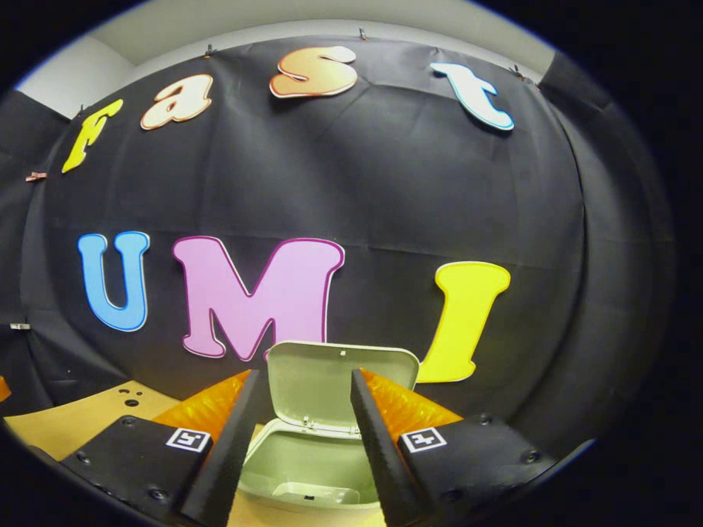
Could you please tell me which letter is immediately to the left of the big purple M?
The blue U.
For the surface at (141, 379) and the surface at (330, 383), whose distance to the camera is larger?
the surface at (141, 379)
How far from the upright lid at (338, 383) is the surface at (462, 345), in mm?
~300 millimetres
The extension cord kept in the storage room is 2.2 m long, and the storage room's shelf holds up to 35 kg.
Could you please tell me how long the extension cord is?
The extension cord is 2.2 m long.
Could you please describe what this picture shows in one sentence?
A two-fingered gripper with orange pads points at an open pale green container on a tan surface, in front of a black cloth backdrop with colourful letters spelling "Fast UMI".
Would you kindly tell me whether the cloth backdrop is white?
No, the cloth backdrop is black.
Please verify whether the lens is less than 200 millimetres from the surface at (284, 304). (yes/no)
no
